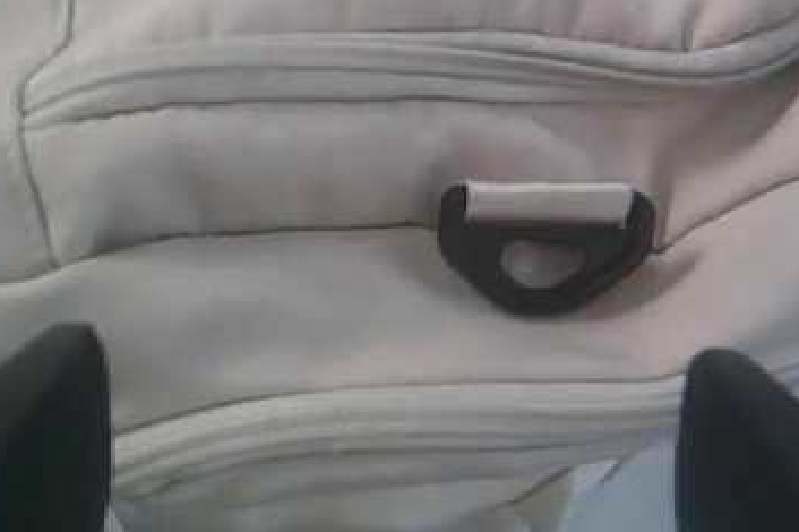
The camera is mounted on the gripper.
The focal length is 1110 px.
Q: How much more must the gripper move forward for its fingers to be level with the zipped pocket at (451, 426), in inches? Digits only.
A: 4.0
Q: how far left-right is the zipped pocket at (451, 426) relative to the hand
Answer in inches. Digits only. Positive means left.
A: -0.5
